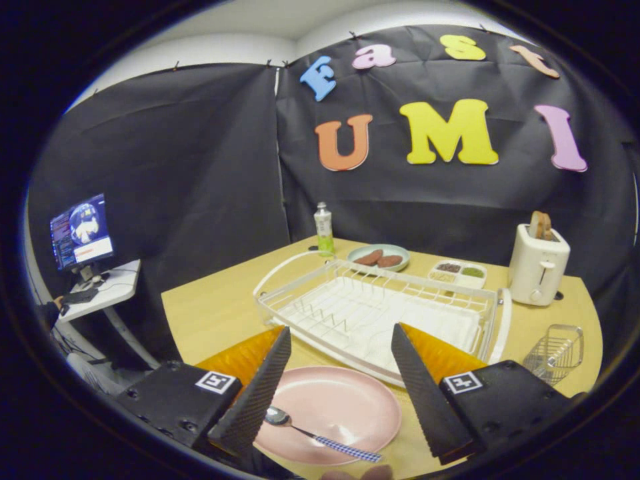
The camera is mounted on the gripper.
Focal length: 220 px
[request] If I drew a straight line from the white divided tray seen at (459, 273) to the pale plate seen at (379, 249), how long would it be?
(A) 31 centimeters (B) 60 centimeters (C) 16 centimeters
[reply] (A) 31 centimeters
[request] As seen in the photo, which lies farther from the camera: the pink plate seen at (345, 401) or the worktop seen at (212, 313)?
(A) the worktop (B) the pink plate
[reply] (A) the worktop
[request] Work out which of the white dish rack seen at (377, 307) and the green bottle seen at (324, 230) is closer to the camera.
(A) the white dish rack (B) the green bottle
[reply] (A) the white dish rack
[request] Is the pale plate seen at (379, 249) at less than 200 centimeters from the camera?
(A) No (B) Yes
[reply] (B) Yes
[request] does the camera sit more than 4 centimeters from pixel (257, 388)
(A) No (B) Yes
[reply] (B) Yes
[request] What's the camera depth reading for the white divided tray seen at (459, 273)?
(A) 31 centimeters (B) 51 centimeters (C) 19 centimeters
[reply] (B) 51 centimeters
